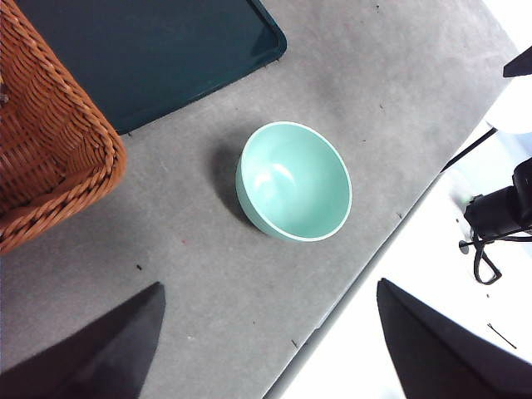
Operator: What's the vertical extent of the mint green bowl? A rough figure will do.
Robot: 2 inches
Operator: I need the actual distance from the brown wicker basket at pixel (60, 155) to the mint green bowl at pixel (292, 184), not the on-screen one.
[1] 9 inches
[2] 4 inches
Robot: 1
